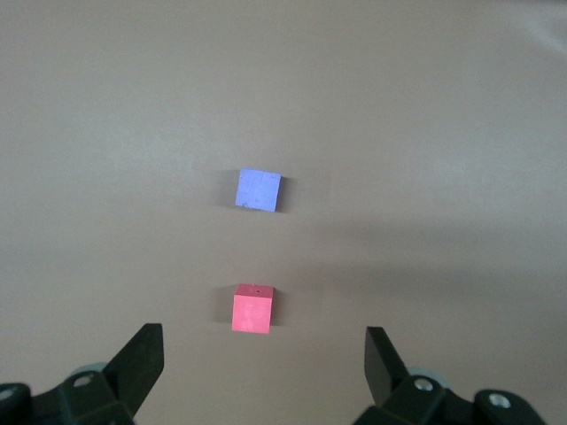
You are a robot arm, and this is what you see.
Range to the surface at (173, 57)? [meters] Tell me briefly.
Roughly 0.560 m from the viewpoint.
Tell me how far into the scene the surface at (358, 138) sits, measured from the camera. [meters] Answer in a sentence.
I'd estimate 0.576 m.
How far would I have to move to get from the surface at (432, 179) to the surface at (173, 57) in a straight line? [meters] Tell me briefly.
Straight line: 0.479 m.
the depth at the surface at (344, 290)? [meters] Tell me briefly.
0.599 m or so.
From where this photo was taken, how far away is the surface at (330, 27)? [meters] Tell me briefly.
About 0.559 m from the camera.
If I'm looking through this camera, how far away is the surface at (217, 192)? [meters] Answer in a sentence.
I'd say 0.581 m.
